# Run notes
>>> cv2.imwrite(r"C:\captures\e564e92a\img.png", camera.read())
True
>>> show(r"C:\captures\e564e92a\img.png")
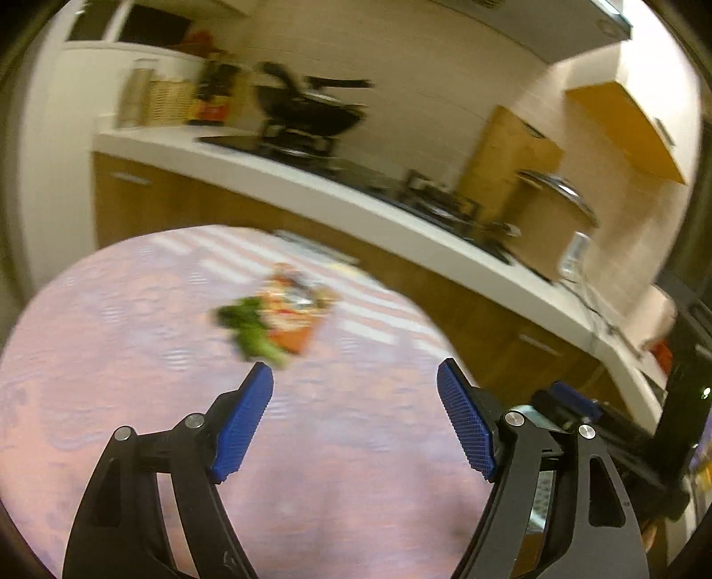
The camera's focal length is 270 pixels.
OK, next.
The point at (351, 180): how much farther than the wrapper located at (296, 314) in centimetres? Roughly 19.7cm farther from the camera.
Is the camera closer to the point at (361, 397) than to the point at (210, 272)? Yep
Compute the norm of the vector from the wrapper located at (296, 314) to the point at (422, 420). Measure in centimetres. I get 18.2cm.
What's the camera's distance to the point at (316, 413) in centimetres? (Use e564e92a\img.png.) Roughly 22.8cm from the viewpoint.
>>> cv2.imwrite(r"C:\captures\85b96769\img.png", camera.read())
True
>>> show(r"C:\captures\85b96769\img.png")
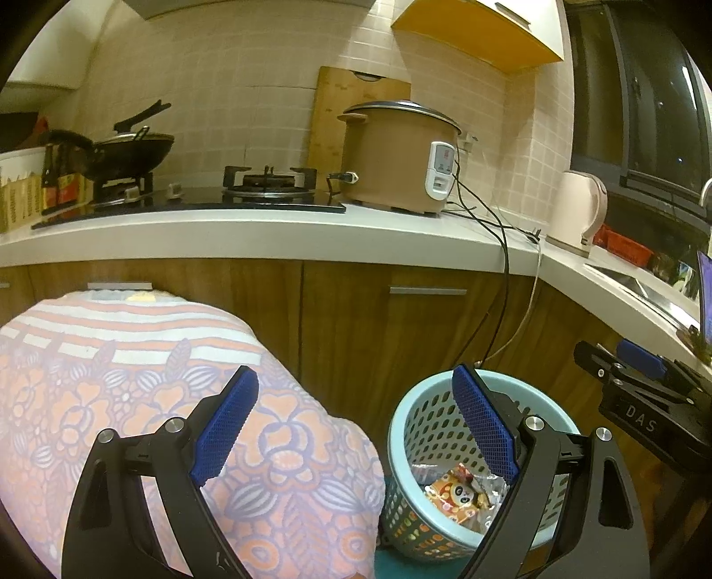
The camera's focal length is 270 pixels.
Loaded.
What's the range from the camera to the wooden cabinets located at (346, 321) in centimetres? Depth: 43.0cm.
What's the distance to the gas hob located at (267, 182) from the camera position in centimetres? 53.7cm or so.
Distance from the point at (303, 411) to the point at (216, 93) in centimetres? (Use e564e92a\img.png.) They're about 100.5cm apart.
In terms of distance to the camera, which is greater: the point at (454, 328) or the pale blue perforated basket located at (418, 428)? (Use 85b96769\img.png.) The point at (454, 328), it's more distant.
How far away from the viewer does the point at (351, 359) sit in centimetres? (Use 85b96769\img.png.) Maybe 46.9cm.
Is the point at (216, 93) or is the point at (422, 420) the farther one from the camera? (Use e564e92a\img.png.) My answer is the point at (216, 93).
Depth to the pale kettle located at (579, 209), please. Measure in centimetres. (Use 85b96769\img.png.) Estimated at 55.2cm.
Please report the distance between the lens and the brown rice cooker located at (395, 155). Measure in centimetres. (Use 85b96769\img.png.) It's 48.5cm away.
